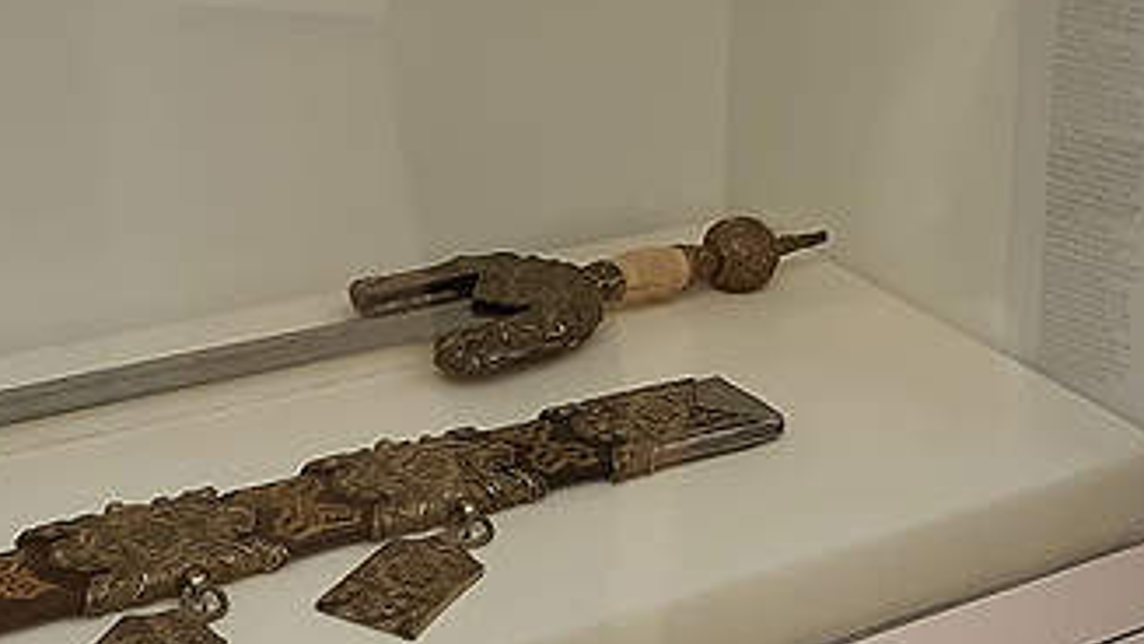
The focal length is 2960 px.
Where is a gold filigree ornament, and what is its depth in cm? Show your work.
Position in the image: (155, 547)
Edges: (22, 547), (274, 537)
Size in pixels = sqrt((274 - 22)**2 + (547 - 537)**2) = 252 px
Actual size ~ 9.8 cm
Distance = focal length * actual size / size in pixels = 2960 * 9.8 / 252 = 115.1 cm
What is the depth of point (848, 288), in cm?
145.2
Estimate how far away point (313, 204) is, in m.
1.409
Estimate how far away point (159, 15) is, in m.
1.354
